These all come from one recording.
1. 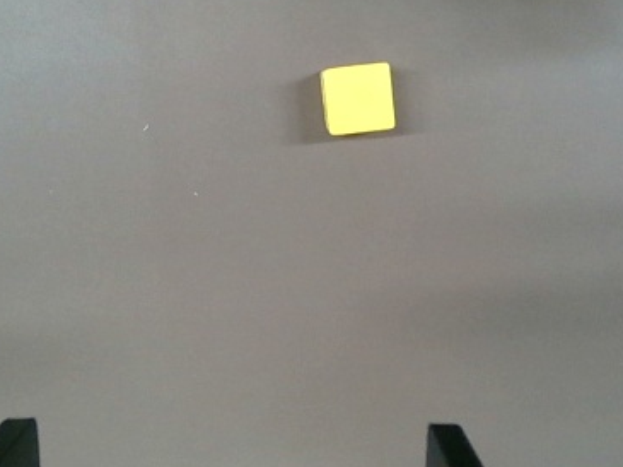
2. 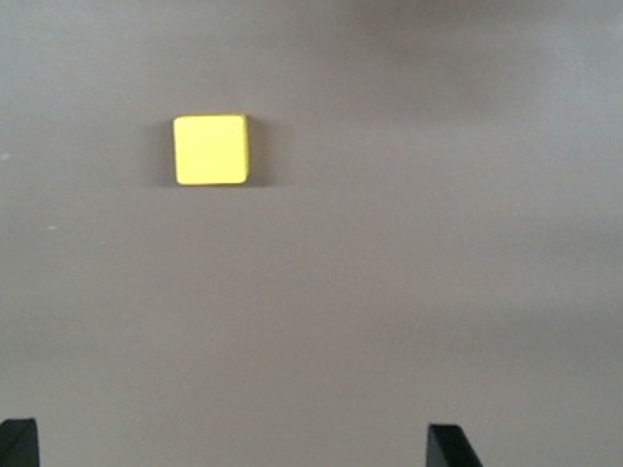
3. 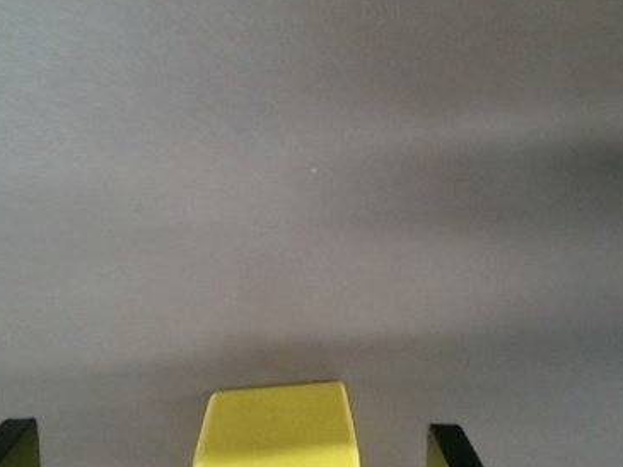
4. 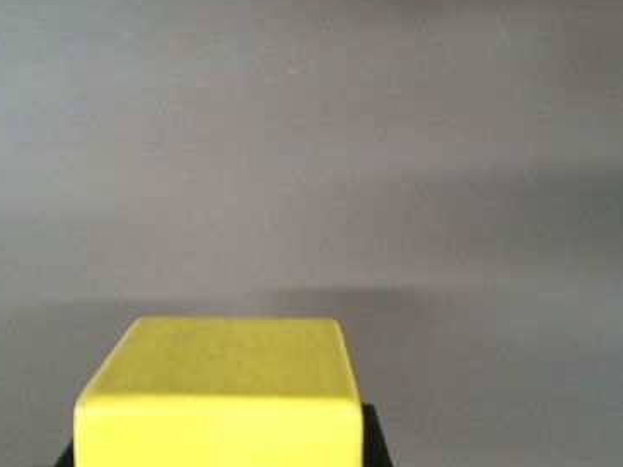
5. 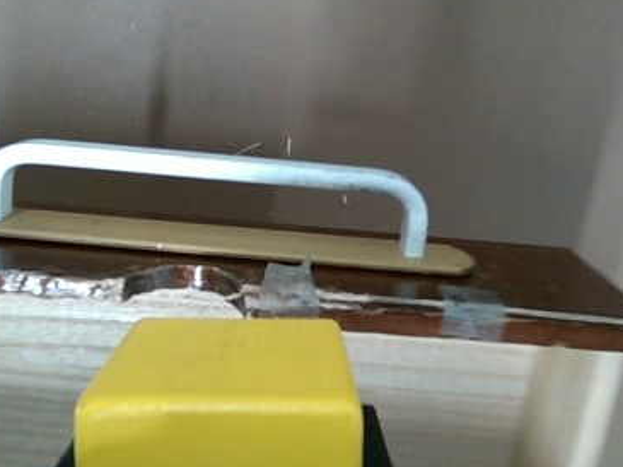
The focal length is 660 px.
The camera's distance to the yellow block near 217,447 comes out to 118mm.
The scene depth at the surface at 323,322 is 162mm.
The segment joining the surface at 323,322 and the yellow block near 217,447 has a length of 51mm.
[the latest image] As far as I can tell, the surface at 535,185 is 408mm from the camera.
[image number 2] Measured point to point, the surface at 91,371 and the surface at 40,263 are 103mm apart.
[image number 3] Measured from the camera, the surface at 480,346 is 247mm away.
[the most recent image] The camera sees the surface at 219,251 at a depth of 243mm.
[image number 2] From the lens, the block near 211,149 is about 477mm away.
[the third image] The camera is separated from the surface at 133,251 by 236mm.
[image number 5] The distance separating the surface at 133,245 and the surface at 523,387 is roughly 191mm.
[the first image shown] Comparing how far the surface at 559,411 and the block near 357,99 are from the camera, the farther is the surface at 559,411.
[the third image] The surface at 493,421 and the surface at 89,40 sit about 201mm from each other.
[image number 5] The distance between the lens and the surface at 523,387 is 314mm.
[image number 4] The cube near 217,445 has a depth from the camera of 121mm.
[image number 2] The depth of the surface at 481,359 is 575mm.
